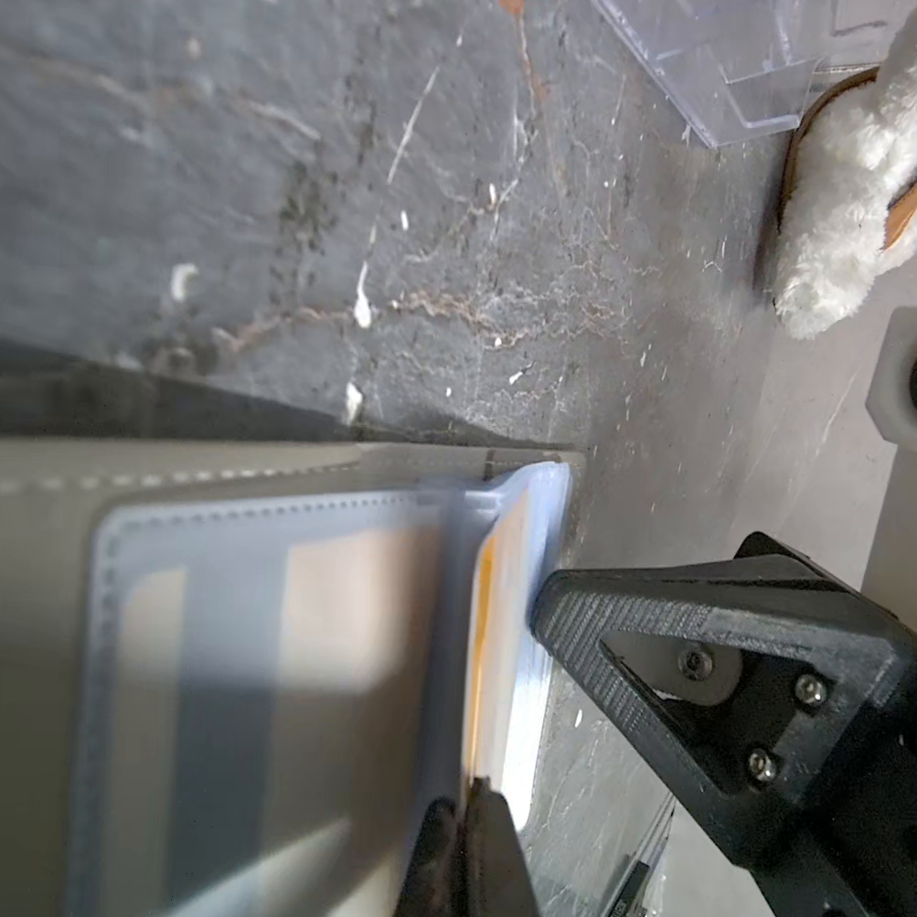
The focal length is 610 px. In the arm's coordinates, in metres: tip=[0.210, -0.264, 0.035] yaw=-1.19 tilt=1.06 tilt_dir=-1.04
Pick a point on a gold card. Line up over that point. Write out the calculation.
Gold card: pixel (484, 637)
Going straight down, the gripper lands at: (364, 794)
Offset right in the picture ≈ 0.031 m
Offset up in the picture ≈ 0.015 m
Picture right, in the arm's axes = (cos(yaw), sin(yaw)) = (cos(-1.19), sin(-1.19)) = (0.372, -0.928)
Picture up, in the arm's axes = (-sin(yaw), cos(yaw)) = (0.928, 0.372)
Move = offset right * picture right + offset up * picture up = 0.031 * (0.372, -0.928) + 0.015 * (0.928, 0.372) = (0.025, -0.023) m
Target = tip + move = (0.210, -0.264) + (0.025, -0.023) = (0.235, -0.287) m
Distance to move = sqrt(0.025^2 + (-0.023)^2) = 0.034 m
Already lined up (within 0.02 m)? 0.034 >= 0.02, so no
